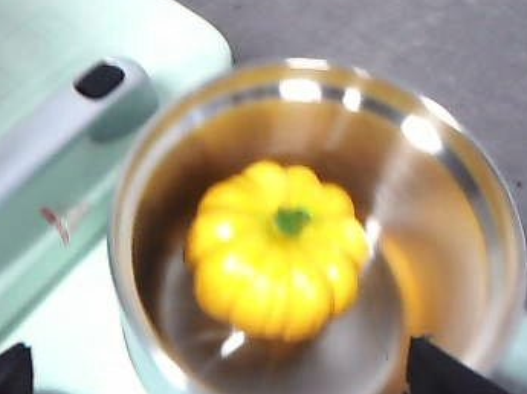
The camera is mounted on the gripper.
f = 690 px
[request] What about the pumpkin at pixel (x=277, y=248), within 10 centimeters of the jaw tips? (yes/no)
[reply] no
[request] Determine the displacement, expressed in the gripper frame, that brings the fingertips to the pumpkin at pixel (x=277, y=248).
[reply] 2.5 centimeters to the right, 5.3 centimeters down, 16.0 centimeters forward
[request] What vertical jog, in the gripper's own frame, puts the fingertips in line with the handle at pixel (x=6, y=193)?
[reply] 2.5 centimeters down
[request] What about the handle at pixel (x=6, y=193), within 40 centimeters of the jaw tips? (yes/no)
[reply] yes
